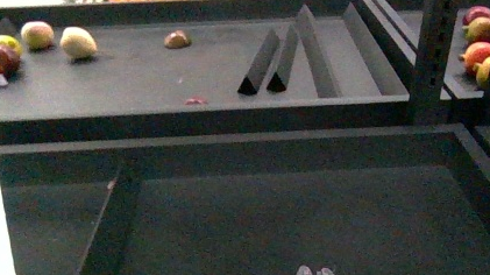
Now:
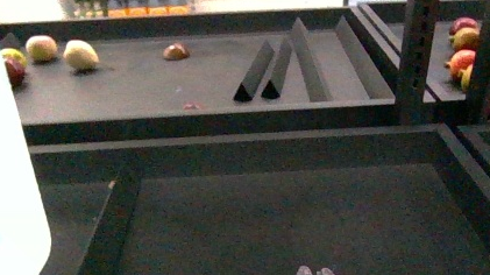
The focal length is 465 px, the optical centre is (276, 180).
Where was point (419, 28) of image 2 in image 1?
[439, 23]
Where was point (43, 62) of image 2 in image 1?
[39, 49]
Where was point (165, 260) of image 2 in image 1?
[168, 270]
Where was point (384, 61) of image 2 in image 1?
[396, 53]
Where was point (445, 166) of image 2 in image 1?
[461, 169]
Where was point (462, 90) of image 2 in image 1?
[478, 86]
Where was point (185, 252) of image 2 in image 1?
[188, 261]
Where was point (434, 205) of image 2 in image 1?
[450, 212]
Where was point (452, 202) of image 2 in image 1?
[469, 208]
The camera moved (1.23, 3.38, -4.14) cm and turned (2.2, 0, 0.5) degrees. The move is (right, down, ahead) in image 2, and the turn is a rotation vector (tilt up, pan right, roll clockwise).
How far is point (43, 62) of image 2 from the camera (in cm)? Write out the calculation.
Same point in image 1: (39, 49)
Lens distortion: small
With the camera's turn undone = (39, 49) rotated by (-2.2, 0, -0.5) degrees = (40, 70)
Disparity in y = 70 - 62 = 8 px, too small to triangulate
Depth by eye: about 135.0 cm
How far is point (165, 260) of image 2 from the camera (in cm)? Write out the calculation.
Same point in image 1: (168, 270)
Lens distortion: small
With the camera's turn undone = (168, 270) rotated by (-2.2, 0, -0.5) degrees = (168, 290)
Disparity in y = 290 - 260 = 30 px
Pixels from centre = 290 - 180 = 110 px
Depth = (focal length * move down - pixels from centre * move ahead) / disparity = (465 * 3.38 - 110 * (-4.14)) / 30 = (1571.7 - (-455.4)) / 30 = 2027.1 / 30 = 67.6 cm
